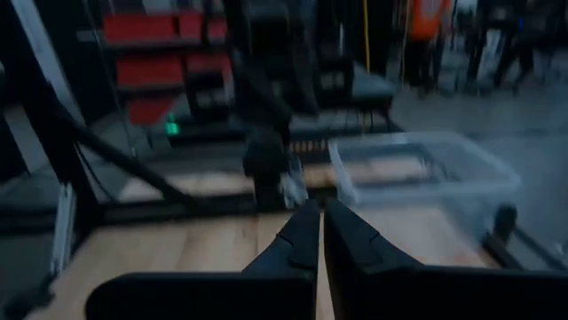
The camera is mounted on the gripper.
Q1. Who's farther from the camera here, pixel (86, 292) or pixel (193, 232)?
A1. pixel (193, 232)

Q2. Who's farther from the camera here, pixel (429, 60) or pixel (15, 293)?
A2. pixel (429, 60)

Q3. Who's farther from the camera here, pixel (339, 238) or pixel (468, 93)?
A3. pixel (468, 93)

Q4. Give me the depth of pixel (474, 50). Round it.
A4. about 345 cm

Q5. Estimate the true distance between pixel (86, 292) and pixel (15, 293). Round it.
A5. about 10 cm

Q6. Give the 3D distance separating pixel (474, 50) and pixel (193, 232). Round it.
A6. about 408 cm

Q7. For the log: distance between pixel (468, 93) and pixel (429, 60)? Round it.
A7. about 80 cm

